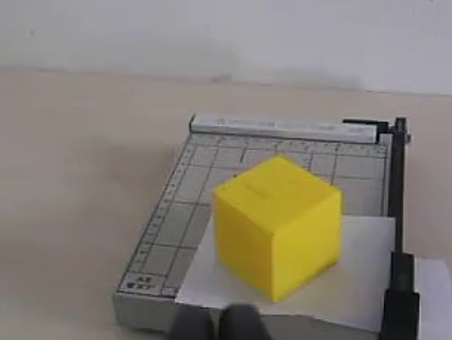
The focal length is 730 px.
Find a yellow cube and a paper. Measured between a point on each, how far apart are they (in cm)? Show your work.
Yellow cube: at (277, 214), depth ≈ 45.7 cm
Paper: at (347, 296), depth ≈ 47.7 cm
Gap across the image ≈ 7.2 cm
Depth gap = 47.7 − 45.7 = 2.0 cm
Total distance = √(gap across the image² + depth gap²) = √(7.2² + 2.0²) = 7.5 cm
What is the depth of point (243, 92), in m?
0.78
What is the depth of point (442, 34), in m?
0.71
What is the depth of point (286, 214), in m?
0.46
